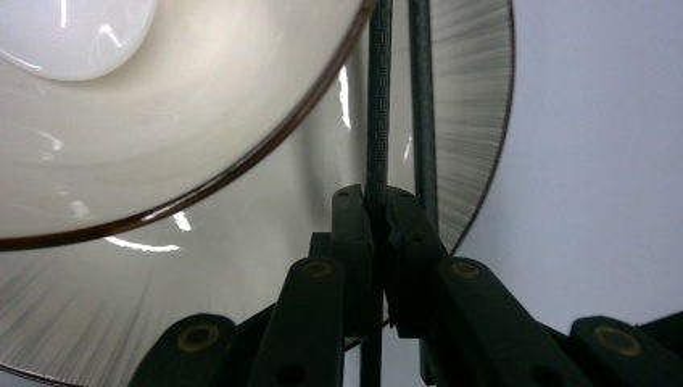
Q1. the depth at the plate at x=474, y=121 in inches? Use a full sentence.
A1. The distance from the camera to the plate at x=474, y=121 is 4.4 inches.

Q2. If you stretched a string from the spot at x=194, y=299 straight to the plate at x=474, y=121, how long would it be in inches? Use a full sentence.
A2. A string stretched from the spot at x=194, y=299 to the plate at x=474, y=121 would measure 4.3 inches.

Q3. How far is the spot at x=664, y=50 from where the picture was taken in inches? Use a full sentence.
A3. In this image, the depth of the spot at x=664, y=50 is roughly 5.8 inches.

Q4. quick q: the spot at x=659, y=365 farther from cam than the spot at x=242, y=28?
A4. No.

